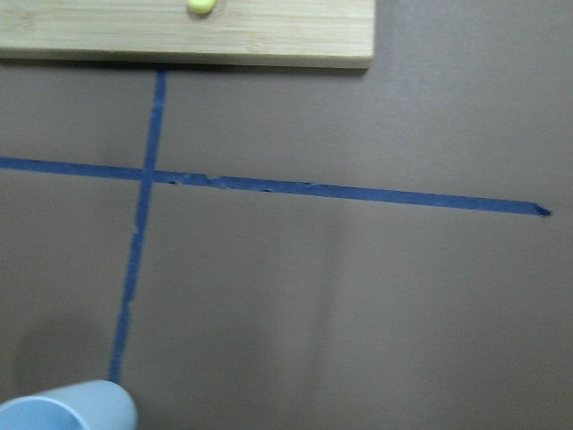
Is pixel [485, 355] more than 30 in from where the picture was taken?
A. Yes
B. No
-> B.
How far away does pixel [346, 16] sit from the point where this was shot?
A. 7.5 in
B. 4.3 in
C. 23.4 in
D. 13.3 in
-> D.
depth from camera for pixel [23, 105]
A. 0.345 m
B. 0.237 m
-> A.
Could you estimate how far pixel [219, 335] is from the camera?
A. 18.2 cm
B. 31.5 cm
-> B.
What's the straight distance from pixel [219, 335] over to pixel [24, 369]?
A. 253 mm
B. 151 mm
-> B.
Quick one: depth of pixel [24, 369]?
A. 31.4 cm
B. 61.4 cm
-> A.
